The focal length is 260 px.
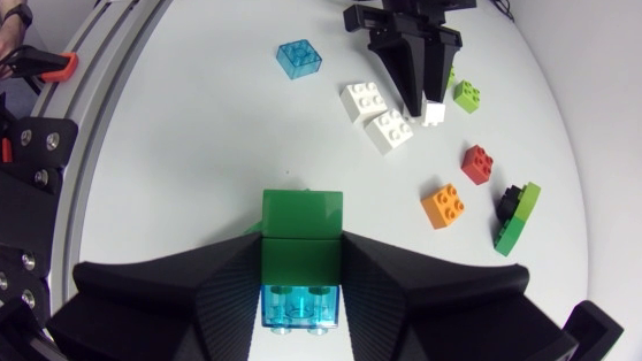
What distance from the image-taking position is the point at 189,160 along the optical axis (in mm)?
186

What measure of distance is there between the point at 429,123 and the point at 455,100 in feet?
0.310

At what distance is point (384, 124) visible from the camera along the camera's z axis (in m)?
0.221

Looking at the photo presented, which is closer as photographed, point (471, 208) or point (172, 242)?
point (172, 242)

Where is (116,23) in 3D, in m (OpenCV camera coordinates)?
(-0.196, -0.151, 0.160)

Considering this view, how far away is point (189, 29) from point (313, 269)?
27.0cm

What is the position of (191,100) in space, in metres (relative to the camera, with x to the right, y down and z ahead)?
(-0.112, -0.069, 0.201)

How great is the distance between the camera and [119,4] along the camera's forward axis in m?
0.165

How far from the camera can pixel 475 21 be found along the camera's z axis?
0.437 meters

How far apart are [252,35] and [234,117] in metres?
0.107

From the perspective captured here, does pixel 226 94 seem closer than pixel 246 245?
No

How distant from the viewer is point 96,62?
146mm

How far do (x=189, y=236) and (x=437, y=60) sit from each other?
0.917 feet

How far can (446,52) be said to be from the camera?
0.732 ft

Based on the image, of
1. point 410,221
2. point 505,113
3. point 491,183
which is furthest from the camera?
point 505,113

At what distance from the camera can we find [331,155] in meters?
0.223

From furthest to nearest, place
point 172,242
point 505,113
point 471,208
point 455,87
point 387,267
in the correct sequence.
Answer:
point 505,113
point 455,87
point 471,208
point 172,242
point 387,267

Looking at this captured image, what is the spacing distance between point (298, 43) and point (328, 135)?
96 mm

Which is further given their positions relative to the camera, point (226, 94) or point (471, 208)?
point (471, 208)

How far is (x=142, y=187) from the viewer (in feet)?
0.552

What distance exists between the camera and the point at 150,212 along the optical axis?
0.166m

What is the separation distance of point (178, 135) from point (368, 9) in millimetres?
193

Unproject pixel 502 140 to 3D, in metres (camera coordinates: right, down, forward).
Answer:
(0.265, -0.054, 0.311)
